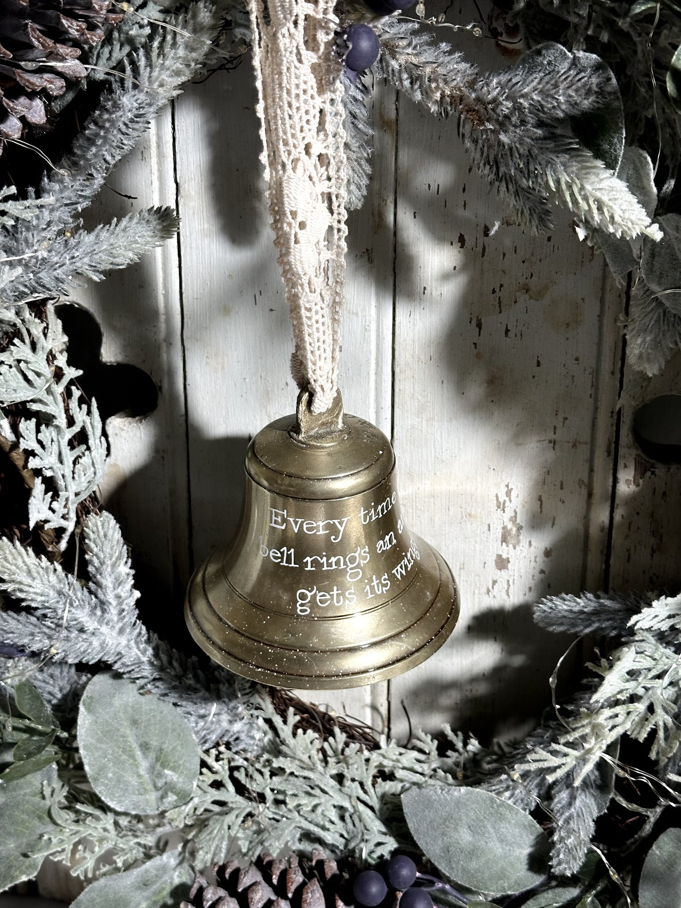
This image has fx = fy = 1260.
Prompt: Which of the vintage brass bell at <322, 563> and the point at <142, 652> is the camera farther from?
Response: The point at <142, 652>

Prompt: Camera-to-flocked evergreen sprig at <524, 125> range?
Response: 369 mm

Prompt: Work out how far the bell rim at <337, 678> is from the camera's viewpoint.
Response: 387 mm

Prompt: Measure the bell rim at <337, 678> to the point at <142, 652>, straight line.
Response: 103 mm

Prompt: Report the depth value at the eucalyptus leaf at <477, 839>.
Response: 431 mm

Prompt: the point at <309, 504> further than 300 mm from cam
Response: Yes

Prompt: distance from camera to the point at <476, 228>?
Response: 431 mm

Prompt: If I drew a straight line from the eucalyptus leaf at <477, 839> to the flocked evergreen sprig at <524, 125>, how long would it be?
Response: 236 mm

